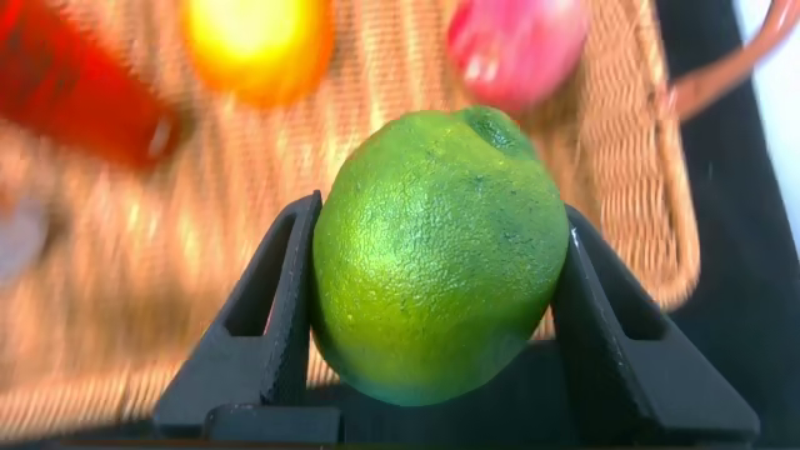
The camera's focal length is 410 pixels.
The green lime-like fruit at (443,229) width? Approximately 0.060 meters.
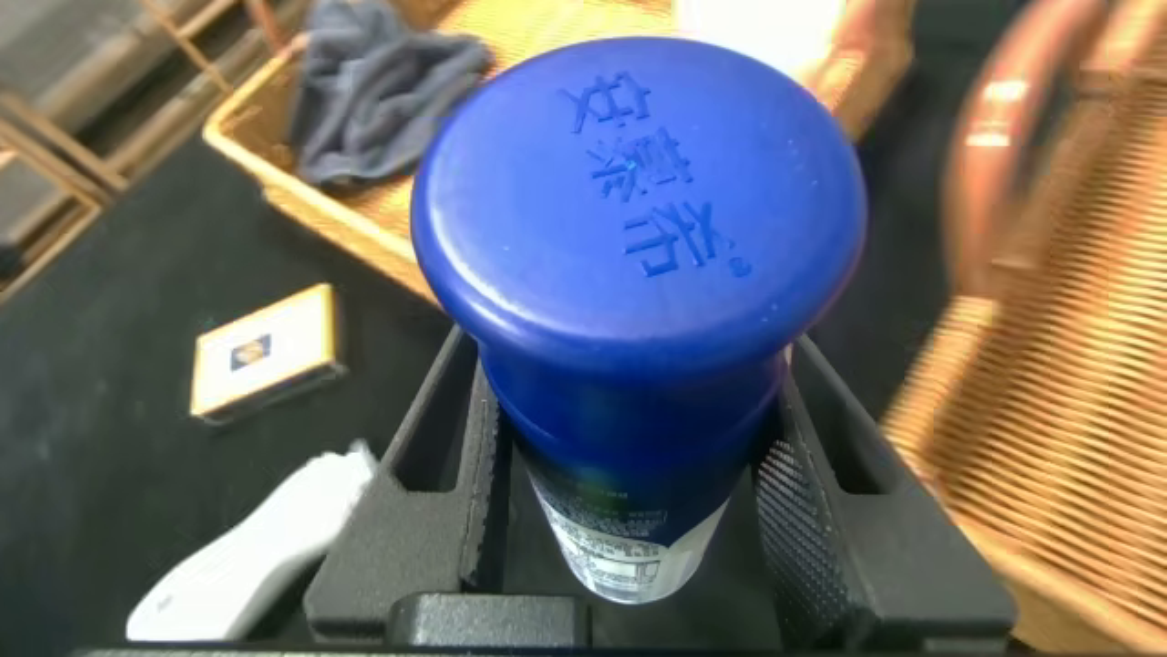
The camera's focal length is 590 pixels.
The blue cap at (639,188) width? Approximately 0.052 meters.
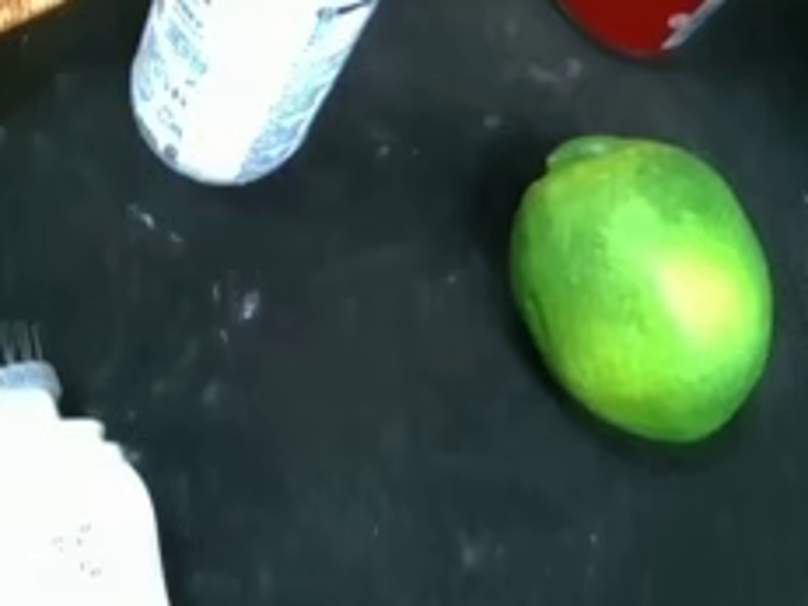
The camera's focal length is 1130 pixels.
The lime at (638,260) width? Approximately 0.063 meters.
